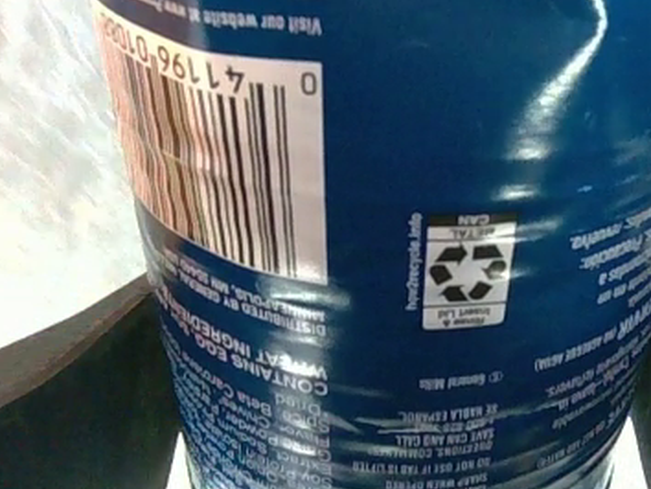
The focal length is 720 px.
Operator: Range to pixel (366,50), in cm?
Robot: About 6.3cm
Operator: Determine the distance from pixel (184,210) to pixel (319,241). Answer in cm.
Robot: About 1.7cm
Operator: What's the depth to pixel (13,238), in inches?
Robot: About 9.1in
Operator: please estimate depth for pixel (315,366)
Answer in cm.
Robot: About 8.5cm
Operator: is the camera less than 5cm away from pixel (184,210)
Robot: No
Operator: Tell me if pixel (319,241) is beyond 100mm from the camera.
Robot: No
